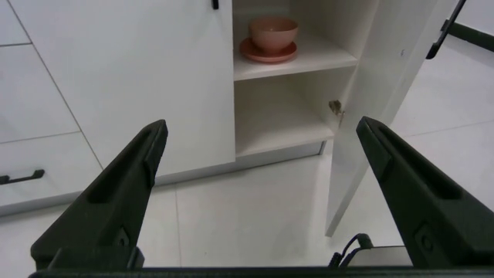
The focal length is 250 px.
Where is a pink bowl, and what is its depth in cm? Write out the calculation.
Position in the image: (272, 38)
Edges: (251, 35), (296, 35)
Apparent span = 296 - 251 = 45 px
Real span ≈ 12.3 cm
Depth = focal length · real span / apparent span = 250 · 12.3 / 45 = 68.3 cm
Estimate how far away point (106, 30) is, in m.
0.487
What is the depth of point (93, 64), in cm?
52.2
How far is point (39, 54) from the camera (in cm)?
48.7
